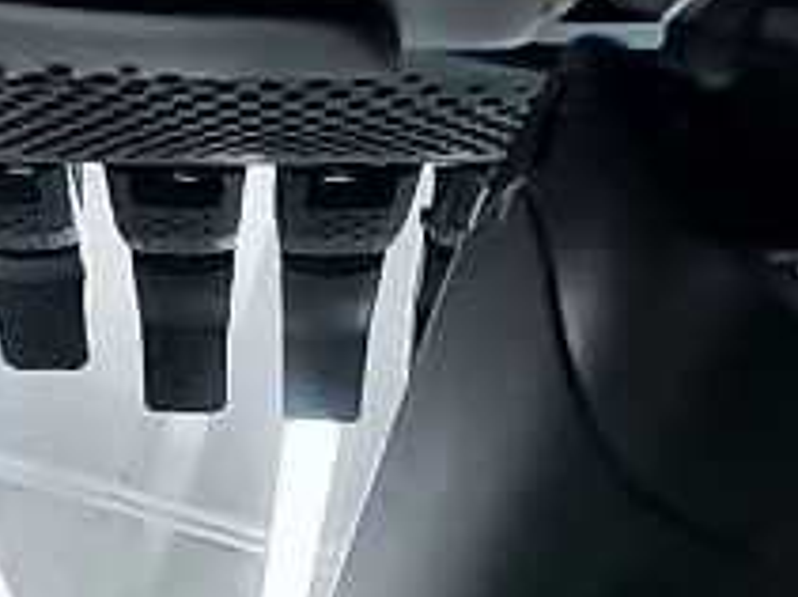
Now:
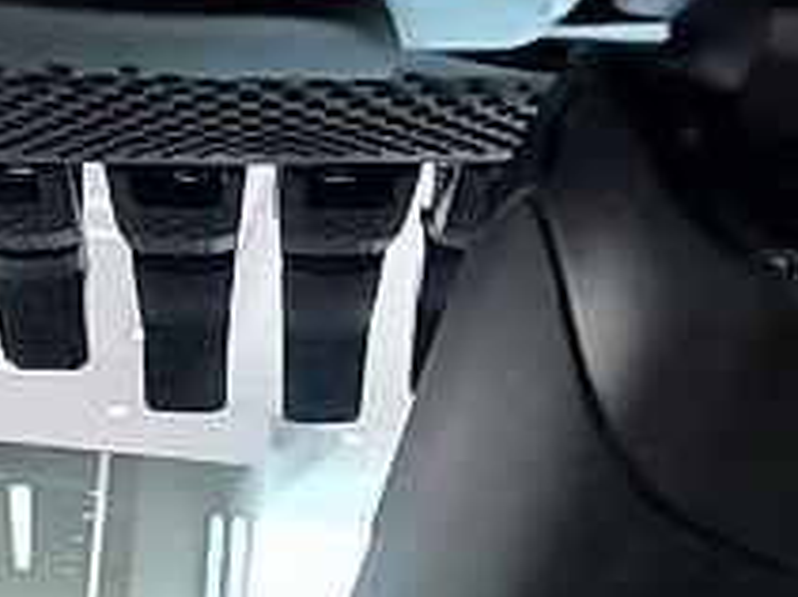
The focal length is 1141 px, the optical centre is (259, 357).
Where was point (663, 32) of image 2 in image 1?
on the gripper
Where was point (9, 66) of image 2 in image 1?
on the gripper
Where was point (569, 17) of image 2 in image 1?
on the gripper
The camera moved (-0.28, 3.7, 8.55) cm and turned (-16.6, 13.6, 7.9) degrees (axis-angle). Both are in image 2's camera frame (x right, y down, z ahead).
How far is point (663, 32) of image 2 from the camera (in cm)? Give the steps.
Same point in image 1: it moves with the camera, so can't triangulate
Depth by eye ~ 6.2 cm
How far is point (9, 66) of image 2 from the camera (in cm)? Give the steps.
Same point in image 1: it moves with the camera, so can't triangulate
Depth by eye ~ 7.6 cm
